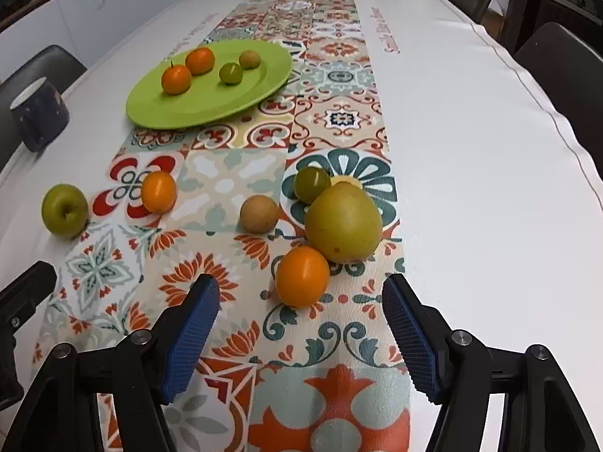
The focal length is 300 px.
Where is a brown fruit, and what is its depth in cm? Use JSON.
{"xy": [259, 213], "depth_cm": 20.0}
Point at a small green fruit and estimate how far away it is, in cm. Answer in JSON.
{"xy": [312, 183], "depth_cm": 21.4}
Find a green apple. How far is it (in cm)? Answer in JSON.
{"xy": [64, 210], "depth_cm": 19.9}
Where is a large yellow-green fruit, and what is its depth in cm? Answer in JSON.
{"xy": [343, 224], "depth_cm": 16.6}
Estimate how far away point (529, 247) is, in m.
0.19
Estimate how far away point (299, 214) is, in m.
0.22
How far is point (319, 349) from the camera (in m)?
0.16
